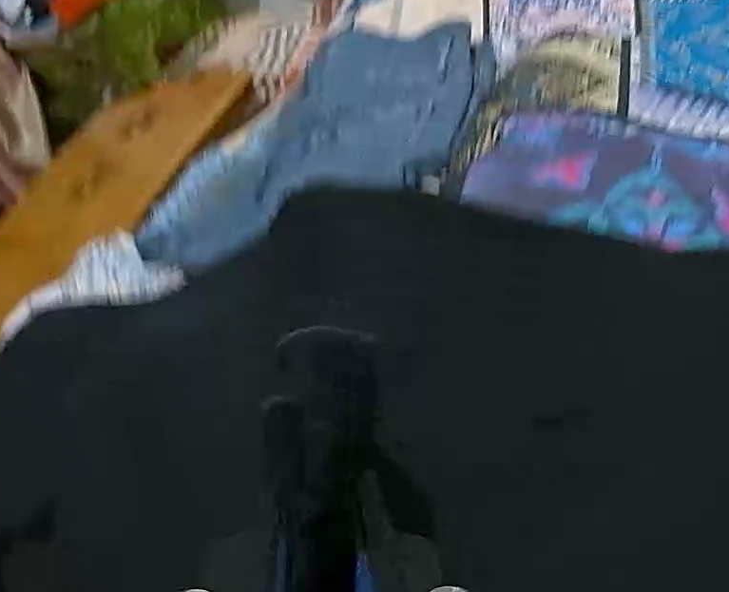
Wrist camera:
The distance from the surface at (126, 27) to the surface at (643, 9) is 129.7 cm.
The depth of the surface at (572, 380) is 16.8 cm.
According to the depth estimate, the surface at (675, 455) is 14.3 cm from the camera.
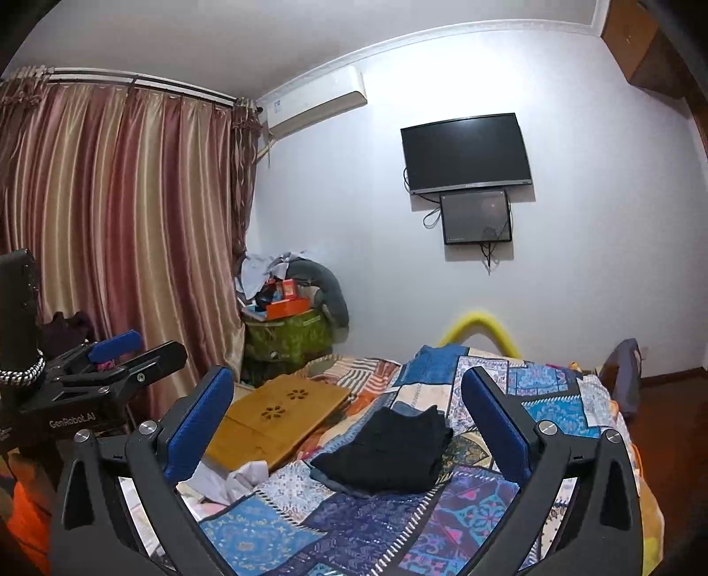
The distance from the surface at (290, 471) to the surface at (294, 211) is 188.0 cm.
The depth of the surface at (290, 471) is 46.7 cm.
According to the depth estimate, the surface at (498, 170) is 121.7 cm from the camera.
